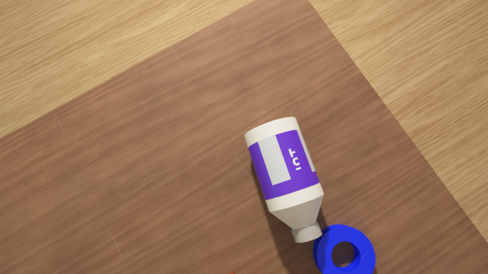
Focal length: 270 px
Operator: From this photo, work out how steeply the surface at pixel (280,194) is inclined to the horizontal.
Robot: 32°
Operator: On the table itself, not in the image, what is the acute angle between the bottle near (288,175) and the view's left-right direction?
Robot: 72°
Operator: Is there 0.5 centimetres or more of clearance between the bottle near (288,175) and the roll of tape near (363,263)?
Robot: yep
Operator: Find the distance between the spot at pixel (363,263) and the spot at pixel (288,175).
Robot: 13.4 centimetres
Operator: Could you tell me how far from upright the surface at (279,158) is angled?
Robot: 80°
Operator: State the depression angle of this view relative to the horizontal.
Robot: 79°
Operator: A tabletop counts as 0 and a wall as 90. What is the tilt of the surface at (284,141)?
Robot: 10°
